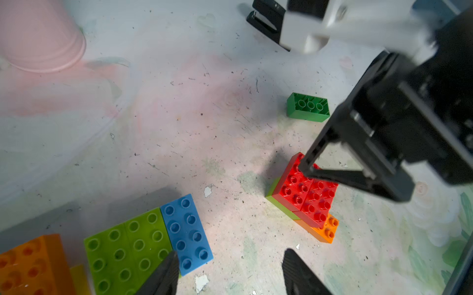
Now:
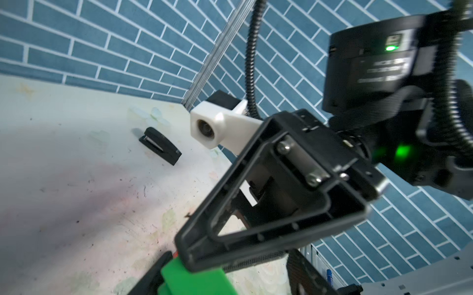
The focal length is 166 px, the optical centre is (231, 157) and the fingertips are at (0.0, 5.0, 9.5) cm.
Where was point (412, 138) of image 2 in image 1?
out of view
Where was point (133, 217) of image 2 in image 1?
[248, 114]
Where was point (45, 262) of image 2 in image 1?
[186, 145]
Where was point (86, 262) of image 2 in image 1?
[213, 151]
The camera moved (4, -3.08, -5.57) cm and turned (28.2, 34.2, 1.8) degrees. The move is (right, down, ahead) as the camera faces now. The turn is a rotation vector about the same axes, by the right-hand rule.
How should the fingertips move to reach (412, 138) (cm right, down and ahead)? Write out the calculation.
Same point in image 1: out of view, so can't triangulate
Depth by eye ≈ 11.3 cm
Right of the camera = (x − centre x) × depth ÷ focal length = (412 − 231) × 11.3 ÷ 166 = 12.3 cm
Down from the camera = (y − centre y) × depth ÷ focal length = (138 − 157) × 11.3 ÷ 166 = -1.3 cm
Offset = (right, down, depth) − fingertips = (12.3, -1.3, 11.3) − (0.0, 5.0, 9.5) = (12.3, -6.3, 1.8) cm
Between the fingers? no
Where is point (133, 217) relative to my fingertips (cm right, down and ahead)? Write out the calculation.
Same point in image 1: (248, 114)
Lens distortion: small, but non-square pixels can throw off triangulation
Depth by eye ≈ 28.1 cm
Right of the camera ≈ -16.5 cm
Down from the camera ≈ 9.5 cm
Offset = (right, down, depth) − fingertips = (-16.5, 9.5, 28.1) − (0.0, 5.0, 9.5) = (-16.5, 4.5, 18.6) cm
Between the fingers? no
